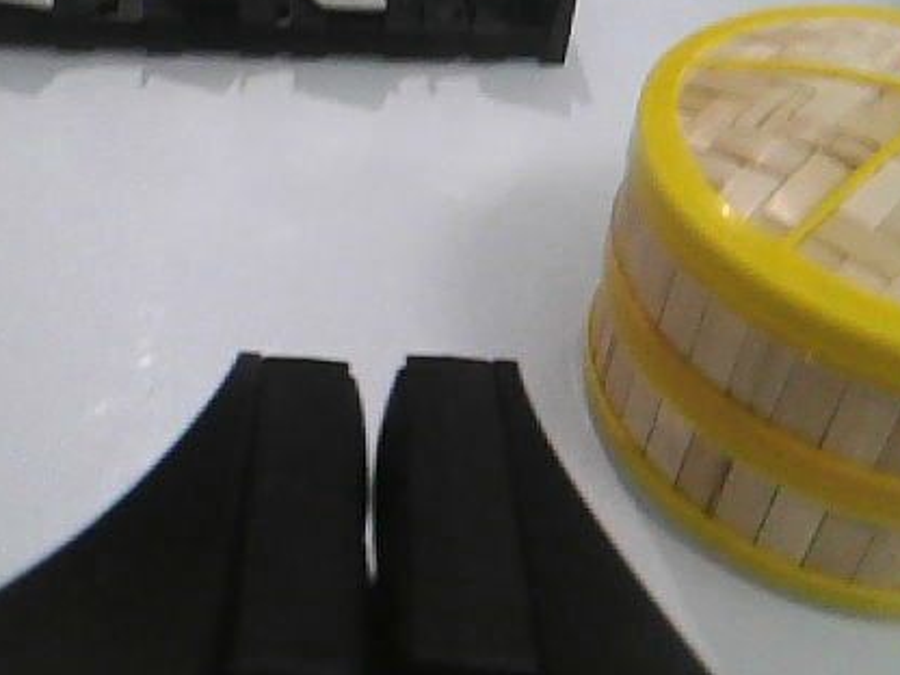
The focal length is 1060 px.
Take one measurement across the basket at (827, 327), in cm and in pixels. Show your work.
True size ≈ 25.1 cm
Edge pixels: (826, 9), (826, 602)
Size in pixels = 602 − 9 = 593 px
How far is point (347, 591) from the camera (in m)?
0.080
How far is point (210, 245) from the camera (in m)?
0.559
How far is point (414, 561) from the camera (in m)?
0.082
